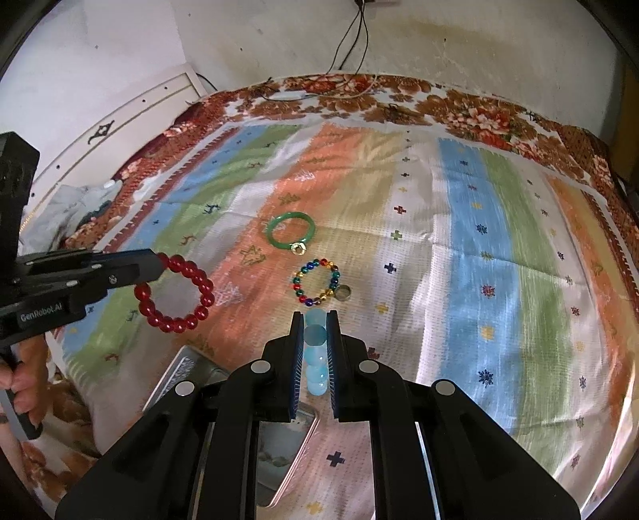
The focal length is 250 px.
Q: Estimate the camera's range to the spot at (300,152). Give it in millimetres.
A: 531 mm
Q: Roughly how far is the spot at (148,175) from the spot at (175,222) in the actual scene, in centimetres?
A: 35.2 cm
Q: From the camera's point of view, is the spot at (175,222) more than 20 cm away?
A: yes
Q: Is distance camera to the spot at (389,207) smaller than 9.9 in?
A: no
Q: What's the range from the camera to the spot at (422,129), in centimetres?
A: 56.8 cm
